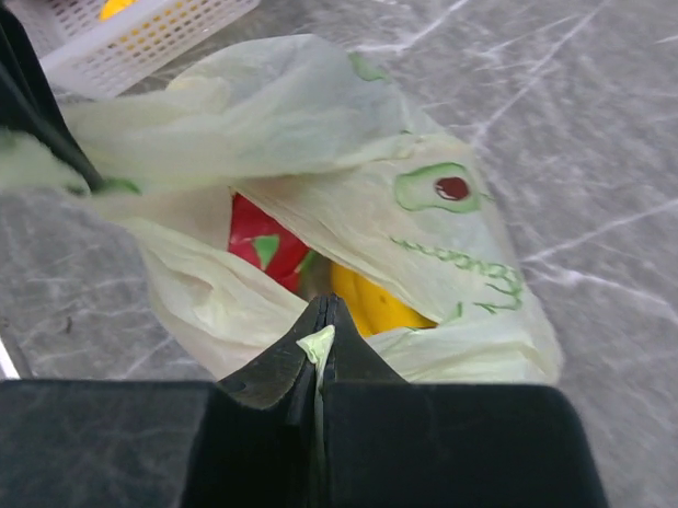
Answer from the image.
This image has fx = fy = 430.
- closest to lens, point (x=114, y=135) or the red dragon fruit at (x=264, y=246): Point (x=114, y=135).
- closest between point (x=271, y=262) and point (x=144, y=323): Point (x=271, y=262).
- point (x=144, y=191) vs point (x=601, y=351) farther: Point (x=601, y=351).
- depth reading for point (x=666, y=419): 33.9 cm.
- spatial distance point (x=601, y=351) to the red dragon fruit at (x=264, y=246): 28.8 cm.
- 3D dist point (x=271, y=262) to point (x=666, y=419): 33.7 cm.
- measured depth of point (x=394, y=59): 41.1 cm.
